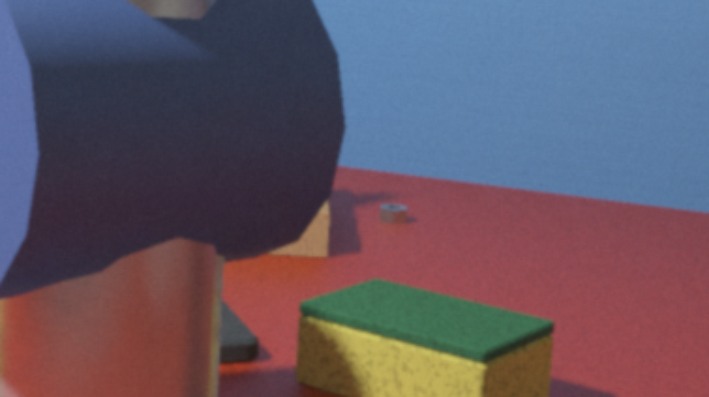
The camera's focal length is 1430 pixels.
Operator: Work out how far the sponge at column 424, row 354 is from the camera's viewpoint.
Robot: About 63.7 centimetres.
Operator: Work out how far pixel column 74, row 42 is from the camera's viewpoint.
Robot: About 39.2 centimetres.
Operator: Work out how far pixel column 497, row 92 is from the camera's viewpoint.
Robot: About 118.8 centimetres.
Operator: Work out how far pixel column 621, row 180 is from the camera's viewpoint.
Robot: About 116.6 centimetres.
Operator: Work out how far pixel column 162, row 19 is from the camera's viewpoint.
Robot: About 41.7 centimetres.
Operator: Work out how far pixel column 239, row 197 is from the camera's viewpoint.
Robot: About 43.8 centimetres.
